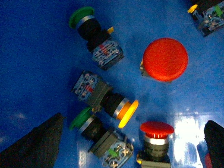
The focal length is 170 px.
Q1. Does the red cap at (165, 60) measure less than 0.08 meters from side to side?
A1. Yes.

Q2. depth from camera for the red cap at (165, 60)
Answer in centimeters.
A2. 14.1 centimeters.

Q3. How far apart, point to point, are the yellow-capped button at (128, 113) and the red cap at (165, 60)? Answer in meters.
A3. 0.073 meters.

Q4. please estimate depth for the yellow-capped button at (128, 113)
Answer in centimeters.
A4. 18.5 centimeters.

